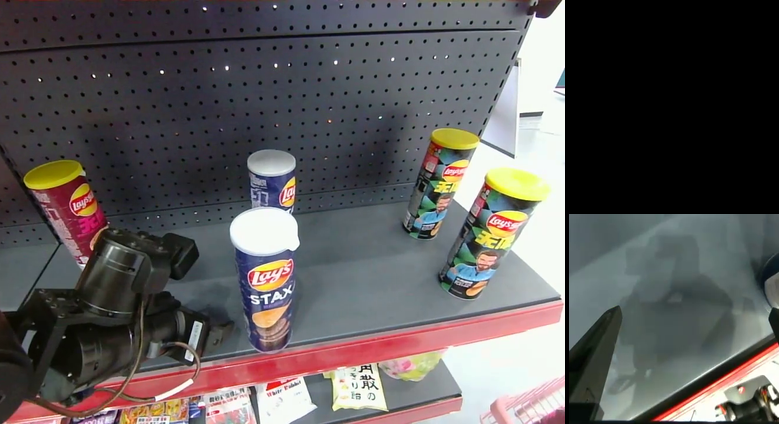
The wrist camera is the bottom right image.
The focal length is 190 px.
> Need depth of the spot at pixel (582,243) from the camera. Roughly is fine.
That's 18 centimetres.
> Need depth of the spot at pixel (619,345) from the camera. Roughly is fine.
That's 16 centimetres.
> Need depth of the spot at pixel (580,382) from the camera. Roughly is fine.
That's 8 centimetres.
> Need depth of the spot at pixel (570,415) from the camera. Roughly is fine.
That's 6 centimetres.
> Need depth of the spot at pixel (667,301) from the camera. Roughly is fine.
That's 17 centimetres.
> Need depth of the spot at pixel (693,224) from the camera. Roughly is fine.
That's 17 centimetres.
